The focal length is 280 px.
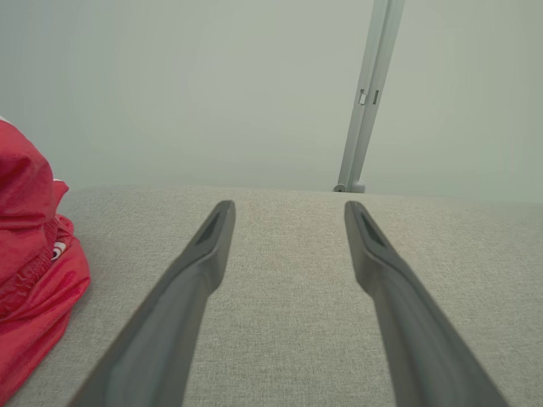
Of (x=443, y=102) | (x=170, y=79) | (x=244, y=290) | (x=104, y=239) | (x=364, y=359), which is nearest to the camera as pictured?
(x=364, y=359)

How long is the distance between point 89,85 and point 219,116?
0.982 feet

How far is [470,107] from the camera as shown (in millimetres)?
689

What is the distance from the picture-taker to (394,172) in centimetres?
78.3

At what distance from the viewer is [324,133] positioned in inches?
27.77

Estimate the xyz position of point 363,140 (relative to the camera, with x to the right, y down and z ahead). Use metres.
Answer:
(0.249, -0.169, 0.730)

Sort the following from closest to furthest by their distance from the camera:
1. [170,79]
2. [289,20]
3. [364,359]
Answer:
[364,359] → [289,20] → [170,79]

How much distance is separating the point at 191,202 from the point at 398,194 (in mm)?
646

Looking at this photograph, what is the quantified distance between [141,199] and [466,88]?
2.568 feet

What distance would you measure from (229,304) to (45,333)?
14.2 centimetres

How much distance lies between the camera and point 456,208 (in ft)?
1.493

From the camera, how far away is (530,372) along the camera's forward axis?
0.217m

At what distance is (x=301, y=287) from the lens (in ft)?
0.908

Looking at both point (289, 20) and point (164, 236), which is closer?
point (164, 236)

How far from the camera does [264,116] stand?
0.680m

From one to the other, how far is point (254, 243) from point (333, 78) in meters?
0.492

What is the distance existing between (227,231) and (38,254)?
0.208 metres

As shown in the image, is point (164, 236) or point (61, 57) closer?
point (164, 236)

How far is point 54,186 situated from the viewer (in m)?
0.244

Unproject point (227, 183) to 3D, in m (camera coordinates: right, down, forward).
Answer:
(-0.120, -0.055, 0.763)

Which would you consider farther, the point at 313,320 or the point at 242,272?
the point at 242,272

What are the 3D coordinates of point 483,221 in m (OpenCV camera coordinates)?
(0.334, 0.029, 0.419)

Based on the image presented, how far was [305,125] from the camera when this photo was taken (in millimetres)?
693
